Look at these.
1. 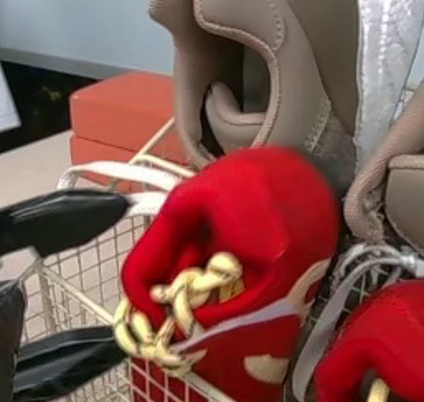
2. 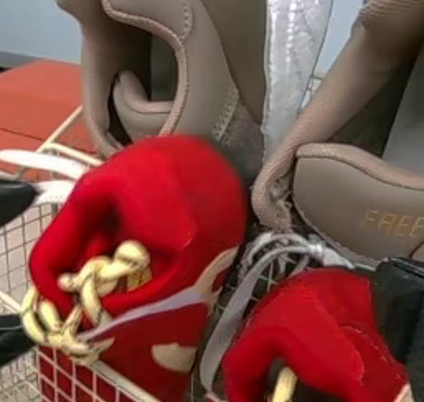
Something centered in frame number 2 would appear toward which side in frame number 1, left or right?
right
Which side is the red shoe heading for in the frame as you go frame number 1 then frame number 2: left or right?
left
